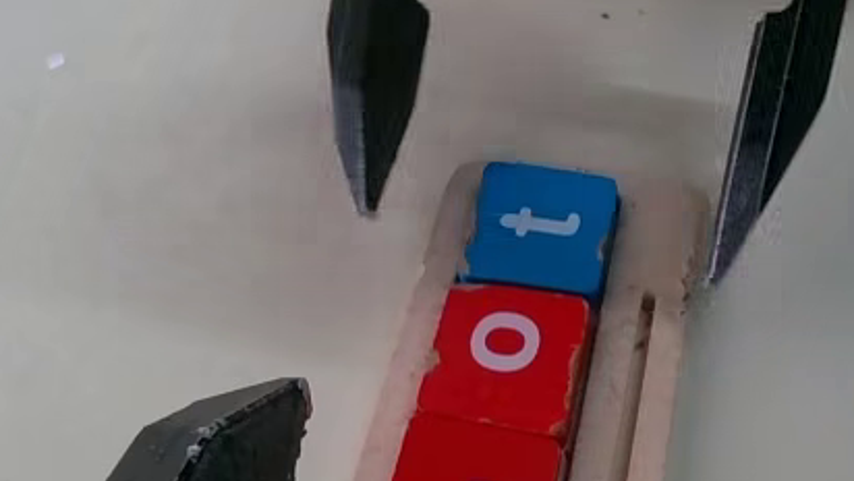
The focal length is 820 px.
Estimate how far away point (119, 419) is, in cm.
18.2
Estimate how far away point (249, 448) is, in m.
0.083
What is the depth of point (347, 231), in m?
0.201
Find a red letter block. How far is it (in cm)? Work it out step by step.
Position in the image: (508, 345)
Endpoints: (436, 341), (580, 370)
Span in pixels = √((580 - 436)² + (370 - 341)²) = 147 px
Real span ≈ 3.1 cm
Depth = focal length · real span / span in pixels = 820 · 3.1 / 147 = 17.3 cm
